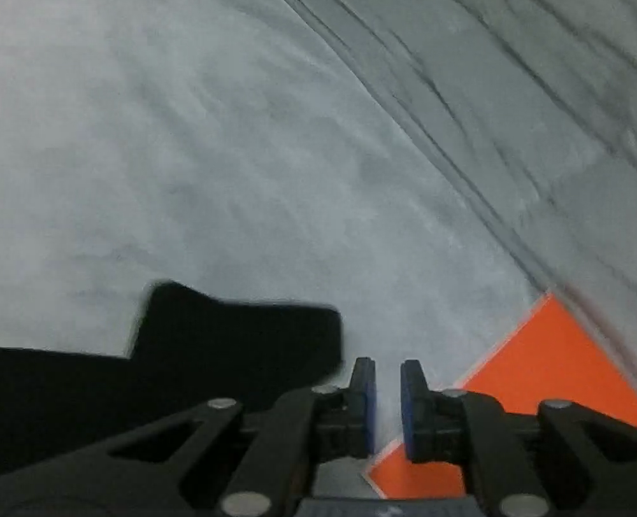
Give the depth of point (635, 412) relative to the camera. approximately 214 mm
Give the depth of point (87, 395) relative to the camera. approximately 159 mm
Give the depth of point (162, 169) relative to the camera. approximately 233 mm
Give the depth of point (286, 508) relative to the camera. approximately 63 mm
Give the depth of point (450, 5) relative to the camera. approximately 308 mm
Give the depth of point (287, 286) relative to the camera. approximately 216 mm
